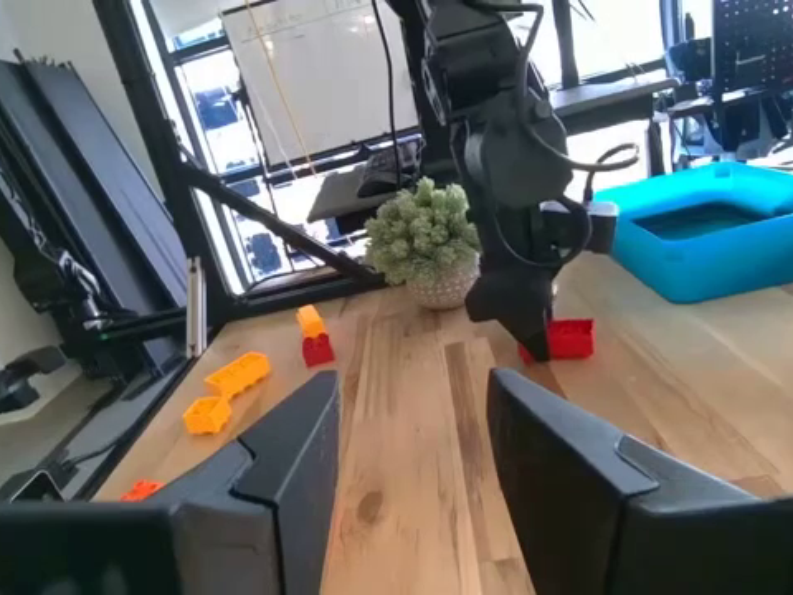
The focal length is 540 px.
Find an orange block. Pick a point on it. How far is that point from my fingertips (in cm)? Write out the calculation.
Where the fingertips would meet: pixel (419, 392), depth ≈ 10.9 cm
Orange block: pixel (235, 377), depth ≈ 55.6 cm
Ahead = object depth − fingertip depth = 55.6 − 10.9 = 44.7 cm
Right of the fingertips ≈ -14.6 cm
Down from the fingertips ≈ 6.1 cm
Distance = √(ahead² + right² + down²) = √(44.7² + (-14.6)² + 6.1²) = 47.4 cm
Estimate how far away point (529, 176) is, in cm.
38.1
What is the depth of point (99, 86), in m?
2.939
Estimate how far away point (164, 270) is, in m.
2.992
